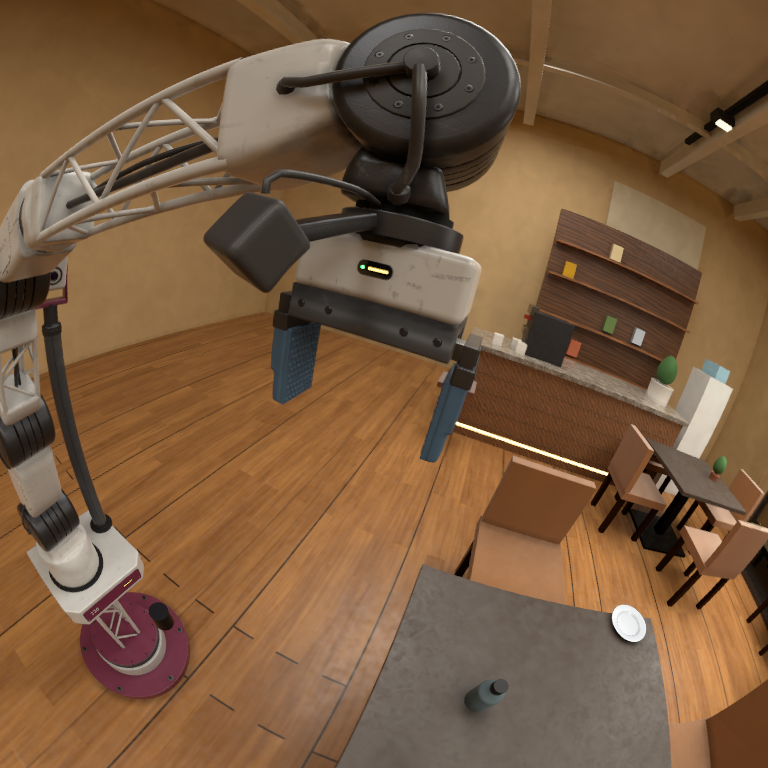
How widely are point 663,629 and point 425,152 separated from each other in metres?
2.950

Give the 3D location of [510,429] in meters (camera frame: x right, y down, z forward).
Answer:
(1.314, 0.473, 3.305)

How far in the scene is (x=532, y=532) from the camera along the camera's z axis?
1.566 m

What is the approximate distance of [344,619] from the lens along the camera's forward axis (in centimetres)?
140.2

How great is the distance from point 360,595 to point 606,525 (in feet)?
7.107

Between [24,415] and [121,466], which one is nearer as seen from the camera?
[24,415]

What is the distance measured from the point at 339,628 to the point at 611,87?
524.0cm

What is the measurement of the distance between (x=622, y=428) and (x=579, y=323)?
5.844 feet

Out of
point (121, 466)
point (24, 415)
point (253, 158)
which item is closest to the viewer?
point (253, 158)

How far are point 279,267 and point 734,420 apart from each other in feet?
24.177

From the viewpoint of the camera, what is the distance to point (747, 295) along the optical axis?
10.585ft

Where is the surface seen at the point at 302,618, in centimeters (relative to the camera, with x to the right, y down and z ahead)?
(-40.4, 116.1, 135.2)

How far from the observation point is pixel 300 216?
5.569 m

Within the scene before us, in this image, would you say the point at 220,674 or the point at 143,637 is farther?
the point at 220,674

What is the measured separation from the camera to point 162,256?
3670 mm

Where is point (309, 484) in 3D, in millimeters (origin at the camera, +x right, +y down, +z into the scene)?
(-537, 724, 2312)

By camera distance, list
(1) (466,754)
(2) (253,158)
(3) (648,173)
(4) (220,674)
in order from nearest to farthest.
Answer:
1. (2) (253,158)
2. (1) (466,754)
3. (4) (220,674)
4. (3) (648,173)

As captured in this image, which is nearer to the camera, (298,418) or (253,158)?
(253,158)

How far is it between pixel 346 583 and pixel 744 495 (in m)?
3.841

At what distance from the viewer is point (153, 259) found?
139.61 inches

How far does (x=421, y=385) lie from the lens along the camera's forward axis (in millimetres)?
4572

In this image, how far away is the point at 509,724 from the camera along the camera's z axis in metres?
0.498

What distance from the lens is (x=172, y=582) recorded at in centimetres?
128.4
